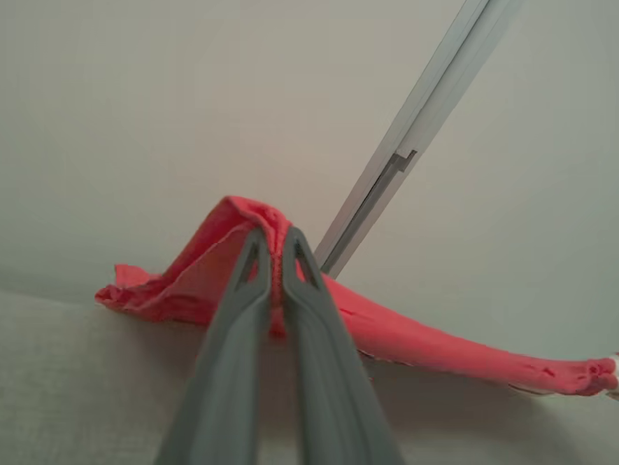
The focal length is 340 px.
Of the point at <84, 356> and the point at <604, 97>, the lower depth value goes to the point at <84, 356>.
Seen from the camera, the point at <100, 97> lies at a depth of 35.5 cm.
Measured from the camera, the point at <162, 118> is 38.2 cm away.
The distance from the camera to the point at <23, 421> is 14.7 cm.
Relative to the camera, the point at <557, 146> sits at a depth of 52.6 cm.
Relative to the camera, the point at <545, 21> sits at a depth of 42.2 cm.
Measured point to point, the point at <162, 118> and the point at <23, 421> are 32.6 cm apart.
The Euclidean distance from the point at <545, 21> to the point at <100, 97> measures 54.5 cm.
